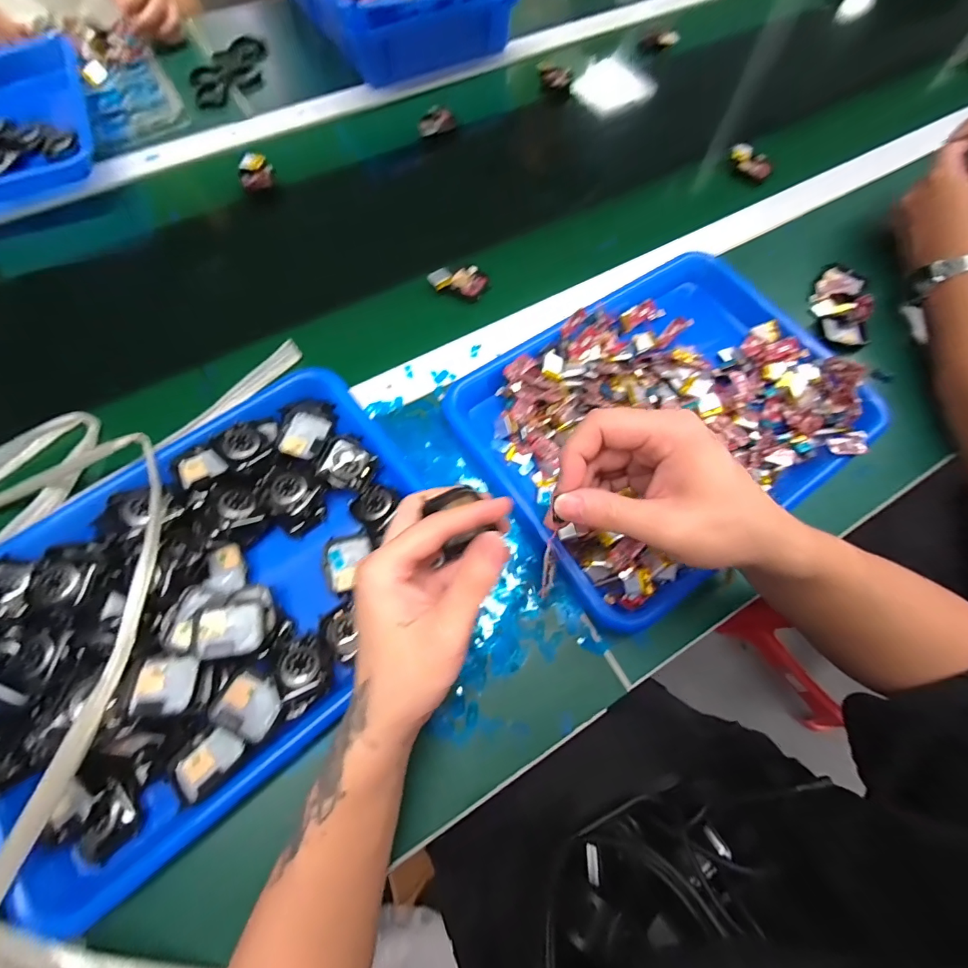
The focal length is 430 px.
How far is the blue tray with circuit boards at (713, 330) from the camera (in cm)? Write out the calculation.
Opposite edges: (528, 534), (800, 326)
Actual span ≈ 30.9 cm
Span in the image = √((800 − 528)² + (534 − 326)²) = 342 px
Depth = focal length × actual span ÷ span in the image = 430 × 30.9 ÷ 342 = 38.9 cm
